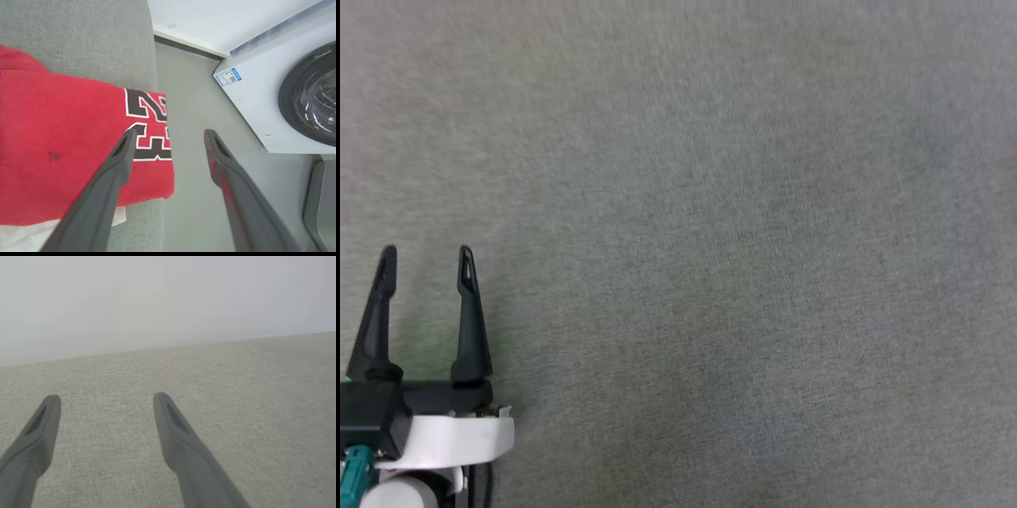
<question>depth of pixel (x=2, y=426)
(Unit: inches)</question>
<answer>7.2 in</answer>
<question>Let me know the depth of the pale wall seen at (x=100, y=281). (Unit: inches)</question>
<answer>17.2 in</answer>
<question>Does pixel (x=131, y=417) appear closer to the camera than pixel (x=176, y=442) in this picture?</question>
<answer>nope</answer>
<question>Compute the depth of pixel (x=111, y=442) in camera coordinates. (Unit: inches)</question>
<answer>7.3 in</answer>
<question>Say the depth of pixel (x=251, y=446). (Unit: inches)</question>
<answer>8.0 in</answer>
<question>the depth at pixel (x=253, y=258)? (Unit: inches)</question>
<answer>21.4 in</answer>
